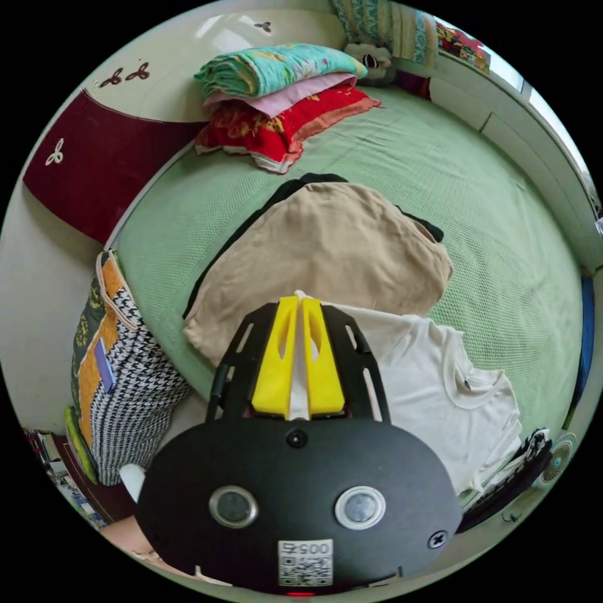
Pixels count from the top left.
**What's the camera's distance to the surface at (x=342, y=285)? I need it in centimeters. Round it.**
Close to 19 cm.

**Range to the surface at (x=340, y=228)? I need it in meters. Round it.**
That's 0.19 m.

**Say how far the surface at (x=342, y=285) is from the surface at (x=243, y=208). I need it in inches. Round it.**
10 in

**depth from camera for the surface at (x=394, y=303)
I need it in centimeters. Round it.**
Somewhere near 18 cm.

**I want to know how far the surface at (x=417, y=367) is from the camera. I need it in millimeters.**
210 mm or so.

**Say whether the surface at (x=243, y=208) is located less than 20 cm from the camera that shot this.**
no

